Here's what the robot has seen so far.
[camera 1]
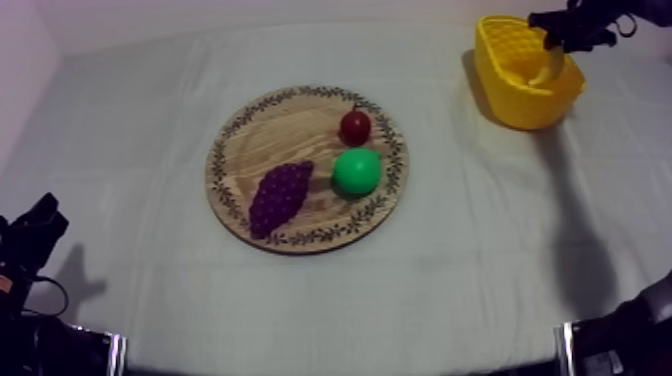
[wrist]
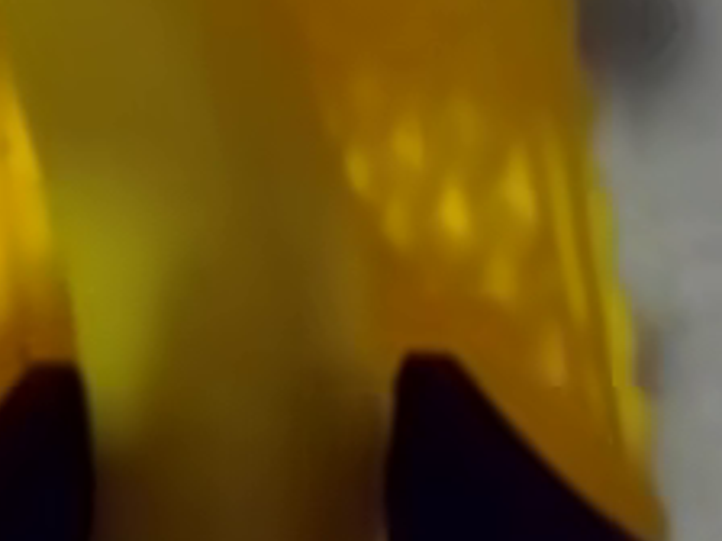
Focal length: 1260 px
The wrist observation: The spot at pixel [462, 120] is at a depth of 0.200m.
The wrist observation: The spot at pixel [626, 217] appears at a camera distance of 0.271m.
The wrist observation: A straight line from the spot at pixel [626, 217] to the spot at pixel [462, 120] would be 0.083m long.
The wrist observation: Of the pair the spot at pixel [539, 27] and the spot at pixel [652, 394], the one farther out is the spot at pixel [652, 394].
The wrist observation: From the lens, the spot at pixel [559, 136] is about 0.174m away.
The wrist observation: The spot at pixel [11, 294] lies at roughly 0.250m from the camera.
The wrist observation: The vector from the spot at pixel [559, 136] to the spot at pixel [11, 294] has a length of 0.127m.
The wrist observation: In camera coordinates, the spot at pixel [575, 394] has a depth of 0.183m.
